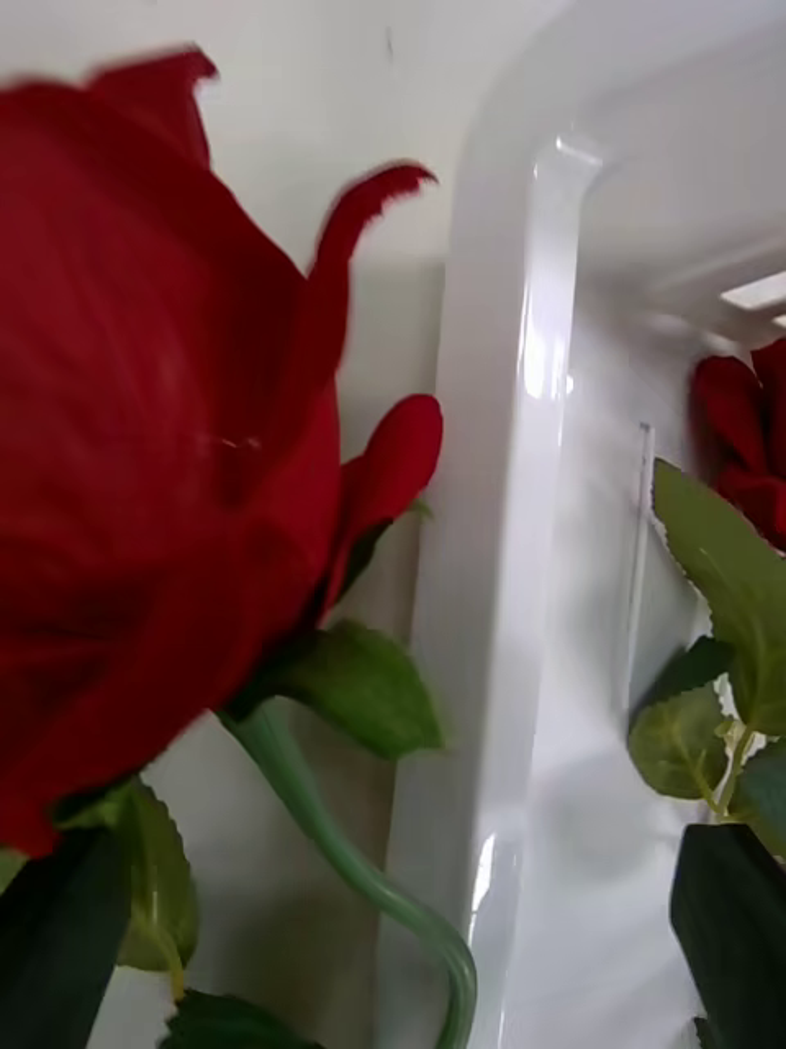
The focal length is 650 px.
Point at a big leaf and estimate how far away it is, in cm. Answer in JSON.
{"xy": [678, 744], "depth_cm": 16.1}
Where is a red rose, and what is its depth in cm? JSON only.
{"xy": [749, 420], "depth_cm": 16.0}
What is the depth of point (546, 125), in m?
0.103
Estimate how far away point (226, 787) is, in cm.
12.2
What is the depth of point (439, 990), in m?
0.107
